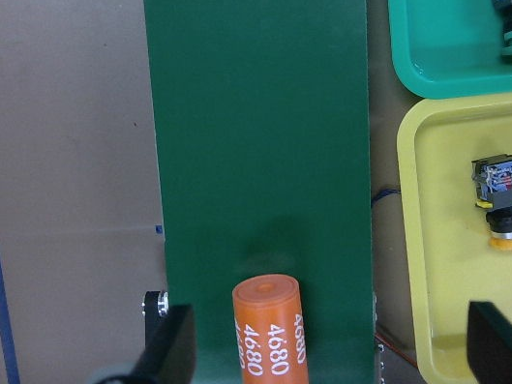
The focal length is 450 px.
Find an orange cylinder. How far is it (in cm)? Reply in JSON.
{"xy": [266, 301], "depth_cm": 27.7}
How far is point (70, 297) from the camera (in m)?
0.386
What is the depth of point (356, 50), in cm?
30.6
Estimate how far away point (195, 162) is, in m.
0.308
